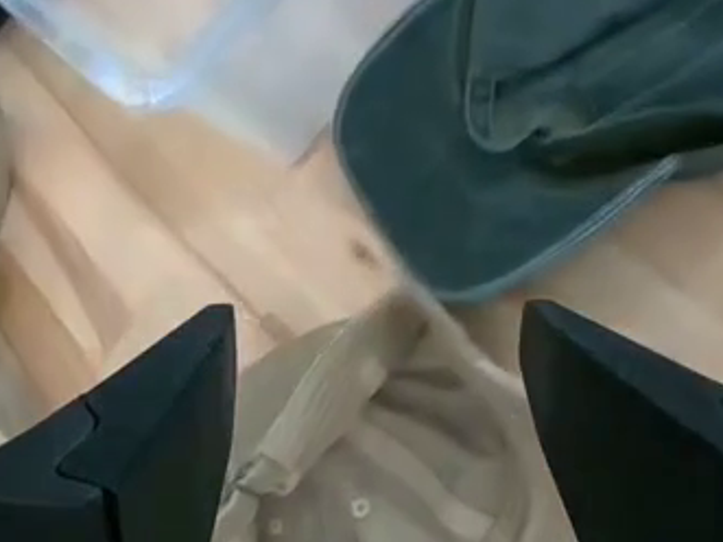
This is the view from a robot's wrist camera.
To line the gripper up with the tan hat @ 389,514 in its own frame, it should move 2.1 centimeters to the right and 20.8 centimeters down.
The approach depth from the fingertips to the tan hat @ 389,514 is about 18.7 centimeters.
